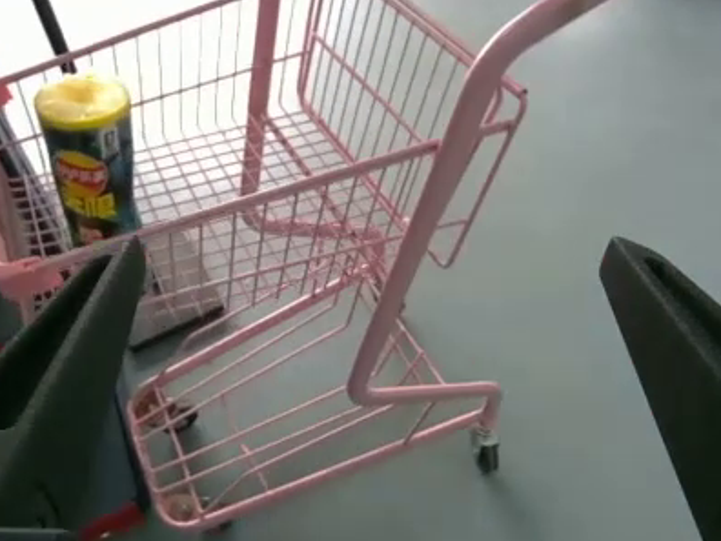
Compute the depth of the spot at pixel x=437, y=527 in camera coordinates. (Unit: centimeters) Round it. approx. 107 centimeters
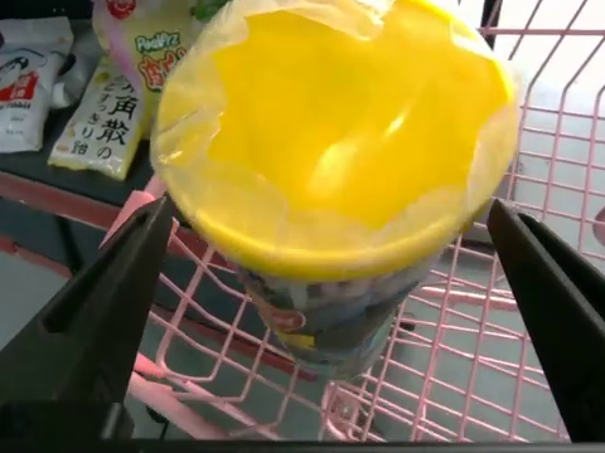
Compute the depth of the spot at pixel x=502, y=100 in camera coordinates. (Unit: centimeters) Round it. approx. 8 centimeters
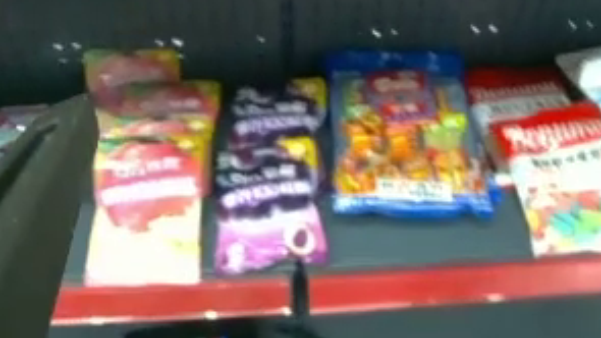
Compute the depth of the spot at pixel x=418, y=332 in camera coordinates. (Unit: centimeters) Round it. approx. 102 centimeters
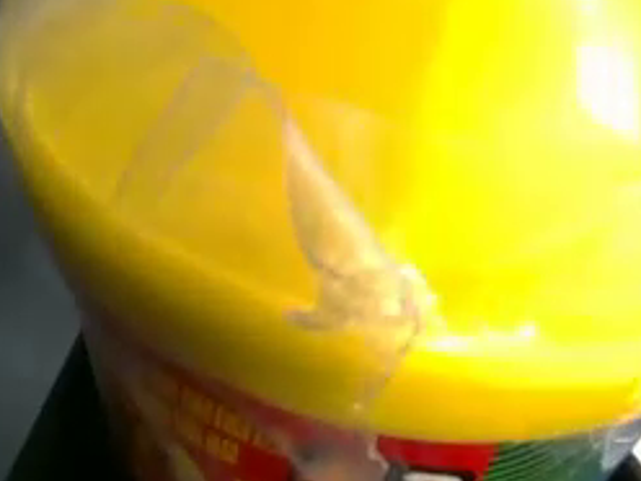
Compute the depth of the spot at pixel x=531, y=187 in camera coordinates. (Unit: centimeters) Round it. approx. 5 centimeters
